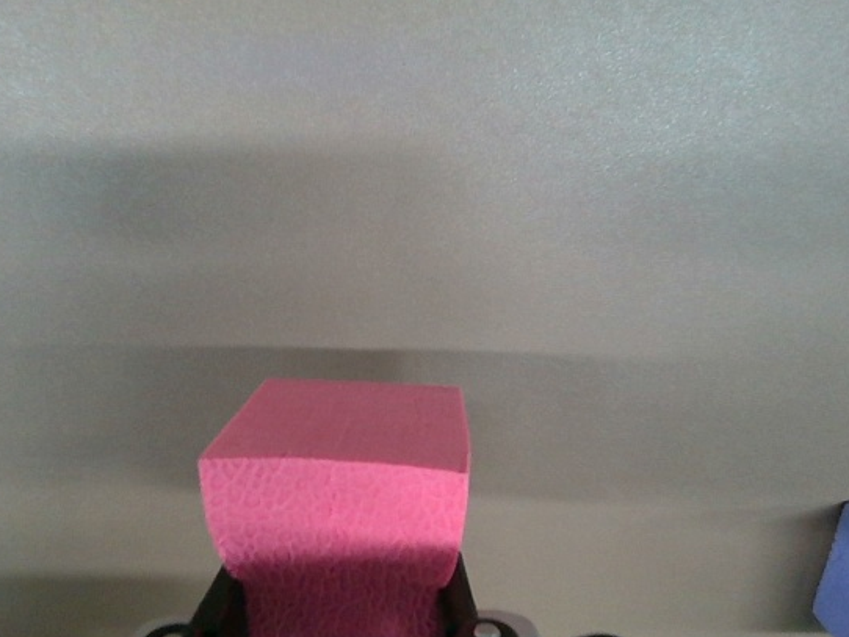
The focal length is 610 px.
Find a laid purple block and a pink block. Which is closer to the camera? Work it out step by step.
Laid purple block: pixel (848, 597), depth: about 24.6 cm
Pink block: pixel (334, 482), depth: about 12.4 cm
Depths: 12.4 < 24.6
Answer: pink block
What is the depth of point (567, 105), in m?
0.20
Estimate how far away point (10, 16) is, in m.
0.20
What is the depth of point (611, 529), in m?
0.25
